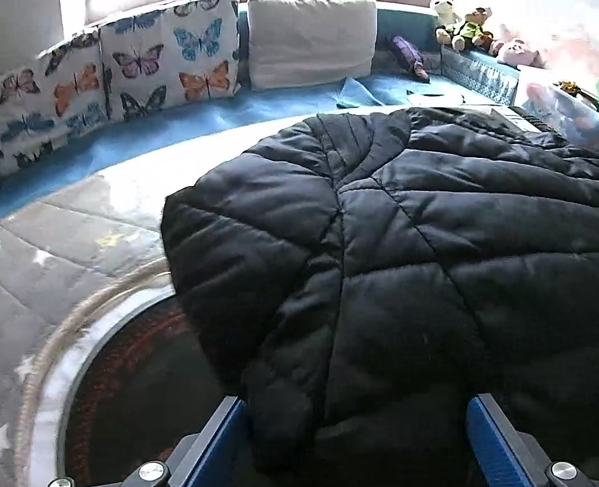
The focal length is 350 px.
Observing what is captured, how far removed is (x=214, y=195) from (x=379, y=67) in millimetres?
2142

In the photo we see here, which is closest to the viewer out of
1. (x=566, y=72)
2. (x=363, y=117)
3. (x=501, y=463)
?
(x=501, y=463)

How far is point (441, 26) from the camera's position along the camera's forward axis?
1.911 meters

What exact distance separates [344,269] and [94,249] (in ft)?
1.004

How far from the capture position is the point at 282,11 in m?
1.567

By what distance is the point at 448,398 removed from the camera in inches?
4.79

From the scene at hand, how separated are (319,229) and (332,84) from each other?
187.6 centimetres

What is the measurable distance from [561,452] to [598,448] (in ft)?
0.111

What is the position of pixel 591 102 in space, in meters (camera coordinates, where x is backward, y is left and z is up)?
(-1.041, -1.194, 0.686)

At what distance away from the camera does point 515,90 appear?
1.442m

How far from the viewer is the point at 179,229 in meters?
0.192

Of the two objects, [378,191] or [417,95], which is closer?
[378,191]

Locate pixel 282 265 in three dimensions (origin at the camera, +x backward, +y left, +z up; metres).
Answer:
(-0.157, 0.008, -0.010)

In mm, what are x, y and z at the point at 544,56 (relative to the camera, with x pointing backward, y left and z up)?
(-1347, -1218, 1073)

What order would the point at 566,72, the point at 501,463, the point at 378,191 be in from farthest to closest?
1. the point at 566,72
2. the point at 378,191
3. the point at 501,463

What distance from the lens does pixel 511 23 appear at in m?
1.529

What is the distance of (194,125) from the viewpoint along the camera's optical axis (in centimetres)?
149.7

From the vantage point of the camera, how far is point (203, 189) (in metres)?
0.198

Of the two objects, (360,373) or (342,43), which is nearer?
(360,373)

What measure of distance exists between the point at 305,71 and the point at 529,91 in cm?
114.6

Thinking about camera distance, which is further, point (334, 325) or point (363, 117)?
point (363, 117)

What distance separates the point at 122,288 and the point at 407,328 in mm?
267

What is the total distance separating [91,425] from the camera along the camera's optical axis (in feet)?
0.677
